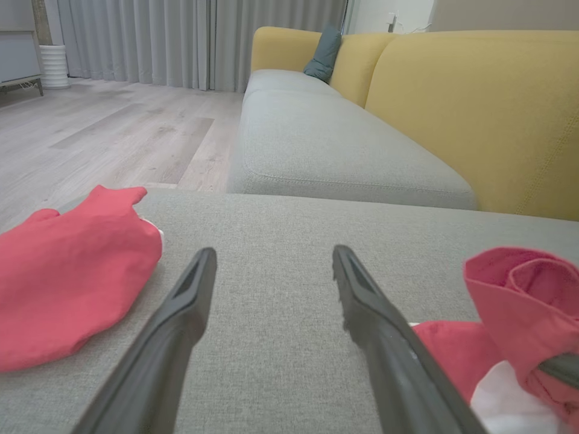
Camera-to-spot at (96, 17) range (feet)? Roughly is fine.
approx. 10 ft

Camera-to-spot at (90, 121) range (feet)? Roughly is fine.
approx. 6 ft

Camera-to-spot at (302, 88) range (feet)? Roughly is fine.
approx. 5 ft

